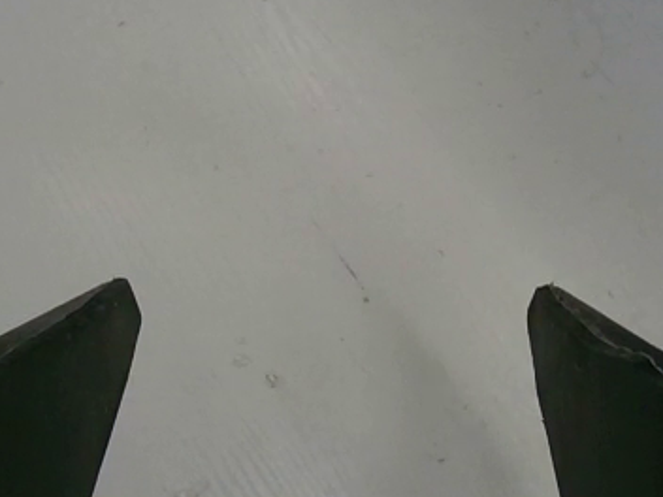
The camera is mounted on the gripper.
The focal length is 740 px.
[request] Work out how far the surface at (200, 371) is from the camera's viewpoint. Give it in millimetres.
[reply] Its depth is about 298 mm.
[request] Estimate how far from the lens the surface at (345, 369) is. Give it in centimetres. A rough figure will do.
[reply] I'd say 29 cm.
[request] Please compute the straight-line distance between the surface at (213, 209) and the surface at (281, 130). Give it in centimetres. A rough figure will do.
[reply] I get 5 cm.
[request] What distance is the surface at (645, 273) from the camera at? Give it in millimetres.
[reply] About 273 mm.
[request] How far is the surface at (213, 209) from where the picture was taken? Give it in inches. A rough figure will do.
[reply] That's 13 in.
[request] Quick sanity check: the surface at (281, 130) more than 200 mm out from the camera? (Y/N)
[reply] Y
